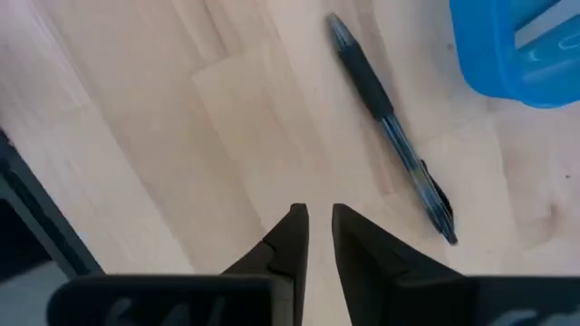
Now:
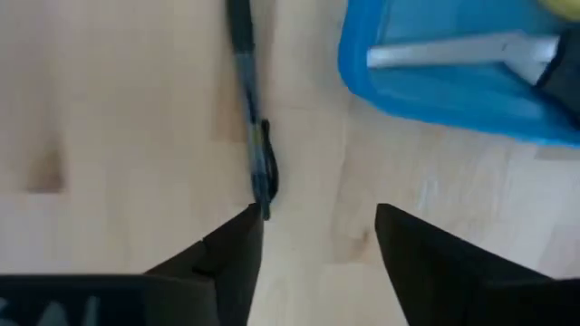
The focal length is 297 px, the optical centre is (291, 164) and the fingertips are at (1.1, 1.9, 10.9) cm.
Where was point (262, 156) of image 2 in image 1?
[432, 191]
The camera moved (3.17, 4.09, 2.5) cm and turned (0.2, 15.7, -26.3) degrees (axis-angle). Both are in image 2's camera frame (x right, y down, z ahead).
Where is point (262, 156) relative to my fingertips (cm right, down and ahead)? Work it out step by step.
Same point in image 1: (432, 191)
Lens distortion: small
With the camera's turn undone = (432, 191) rotated by (-0.2, -15.7, 26.3) degrees = (320, 228)
Disparity in y = 228 - 156 = 72 px
Pixels from centre = 228 - 164 = 64 px
Depth = (focal length · move down - pixels from centre · move ahead) / disparity = (297 · 4.09 - 64 · 2.5) / 72 = (1214.73 - 160) / 72 = 1054.73 / 72 = 14.6 cm
Right of the camera = (x - centre x) · depth / focal length = (262 - 291) · 14.6 / 297 = -1.4 cm
Down from the camera = (y - centre y) · depth / focal length = (156 - 164) · 14.6 / 297 = -0.4 cm
From the fingertips = (right, down, depth) - fingertips = (-1.4, -0.4, 14.6) - (1.1, 1.9, 10.9) = (-2.5, -2.3, 3.7) cm
Would the fingertips close on that exact spot? no
